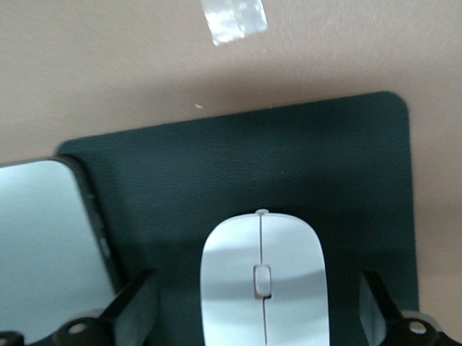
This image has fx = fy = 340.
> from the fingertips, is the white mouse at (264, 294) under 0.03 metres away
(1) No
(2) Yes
(2)
